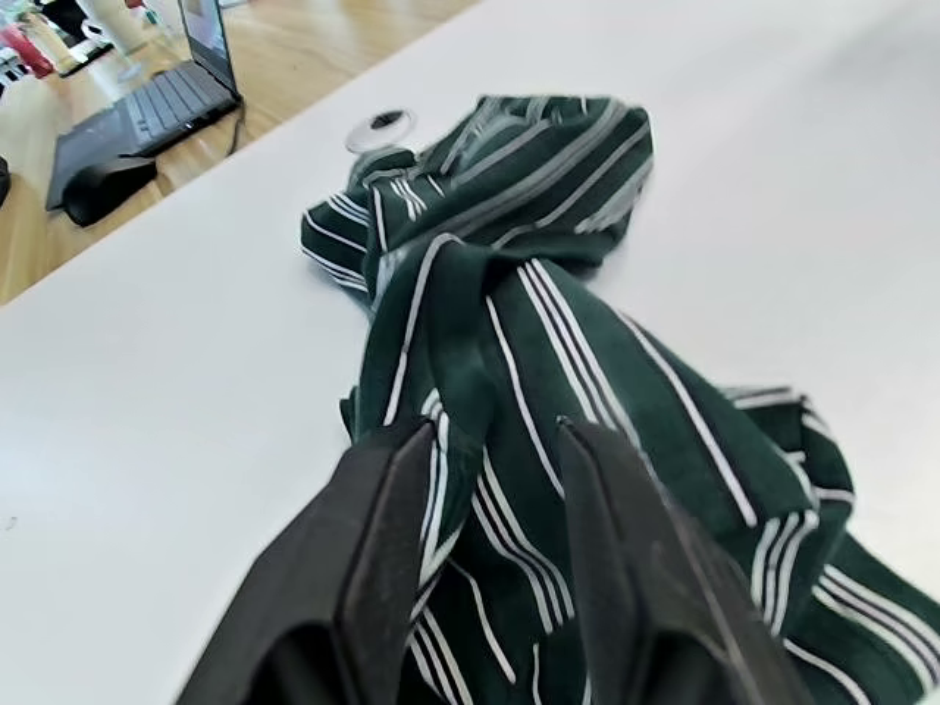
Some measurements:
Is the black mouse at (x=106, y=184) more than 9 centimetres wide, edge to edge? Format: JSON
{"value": false}
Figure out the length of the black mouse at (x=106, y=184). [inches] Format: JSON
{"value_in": 4}
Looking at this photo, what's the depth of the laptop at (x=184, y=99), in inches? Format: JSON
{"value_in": 20}
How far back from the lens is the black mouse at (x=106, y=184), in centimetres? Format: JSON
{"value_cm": 43}
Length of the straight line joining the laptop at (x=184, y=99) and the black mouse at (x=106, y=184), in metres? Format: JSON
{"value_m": 0.17}
